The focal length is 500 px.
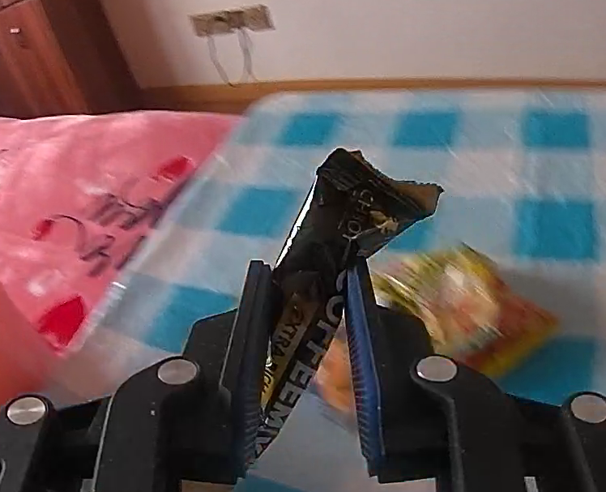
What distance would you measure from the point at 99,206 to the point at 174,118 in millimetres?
211

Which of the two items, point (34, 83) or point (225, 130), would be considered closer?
point (225, 130)

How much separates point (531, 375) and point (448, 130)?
23.0cm

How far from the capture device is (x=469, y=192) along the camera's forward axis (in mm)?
340

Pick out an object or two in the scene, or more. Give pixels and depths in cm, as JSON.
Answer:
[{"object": "pink quilt", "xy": [27, 198], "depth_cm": 74.7}, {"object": "wooden cabinet", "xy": [27, 35], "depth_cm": 173.2}, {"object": "yellow-orange snack wrapper", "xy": [465, 311], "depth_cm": 24.4}, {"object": "black coffee-mix sachet", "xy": [335, 244], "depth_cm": 11.7}]

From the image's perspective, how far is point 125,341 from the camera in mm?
333

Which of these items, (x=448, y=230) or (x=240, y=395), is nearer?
(x=240, y=395)

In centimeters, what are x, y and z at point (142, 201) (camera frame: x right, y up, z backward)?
(-21.4, 5.4, -64.3)

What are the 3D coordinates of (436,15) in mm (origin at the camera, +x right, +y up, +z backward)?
(391, 657, -1302)

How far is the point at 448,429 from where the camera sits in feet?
0.23

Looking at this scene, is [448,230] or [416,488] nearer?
[416,488]

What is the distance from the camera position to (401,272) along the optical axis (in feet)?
0.92

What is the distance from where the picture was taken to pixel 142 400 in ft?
0.25

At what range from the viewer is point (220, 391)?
8.3cm

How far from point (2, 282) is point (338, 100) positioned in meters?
0.52

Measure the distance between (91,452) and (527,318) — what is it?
0.719 feet

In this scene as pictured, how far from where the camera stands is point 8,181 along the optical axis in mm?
810

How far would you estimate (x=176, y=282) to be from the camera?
36.2 cm
